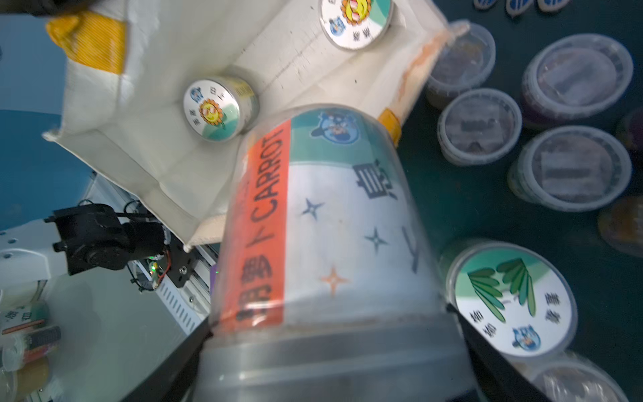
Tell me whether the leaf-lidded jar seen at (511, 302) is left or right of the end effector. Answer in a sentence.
The leaf-lidded jar seen at (511, 302) lies to the gripper's right.
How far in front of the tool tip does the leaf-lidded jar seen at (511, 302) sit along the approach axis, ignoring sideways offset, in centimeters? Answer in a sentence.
Along where the gripper points, the separation between its tips and the leaf-lidded jar seen at (511, 302) is 6.3 cm.
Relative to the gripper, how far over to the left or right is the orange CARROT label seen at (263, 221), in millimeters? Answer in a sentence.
The lateral offset of the orange CARROT label seen at (263, 221) from the gripper fingertips is 23 mm left.
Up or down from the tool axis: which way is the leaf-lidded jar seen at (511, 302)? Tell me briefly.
Go down.
